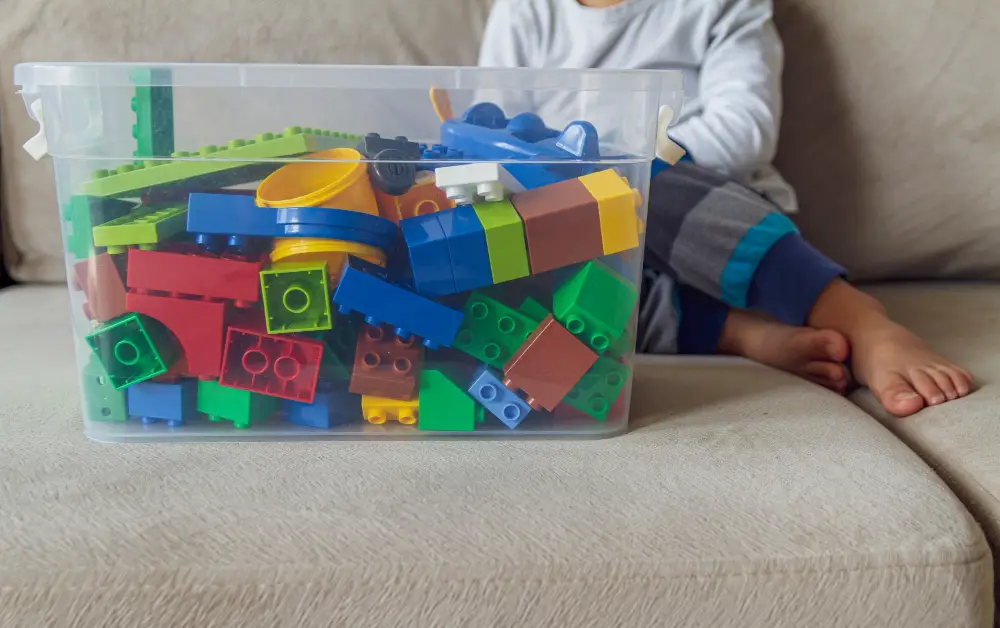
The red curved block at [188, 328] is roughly 5.5 centimetres across.
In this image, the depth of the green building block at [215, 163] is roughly 55.8 centimetres.
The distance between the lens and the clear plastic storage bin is 55.1 centimetres.
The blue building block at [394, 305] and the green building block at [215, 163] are 11.1 centimetres apart.
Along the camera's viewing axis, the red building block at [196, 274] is 55.9 centimetres out.
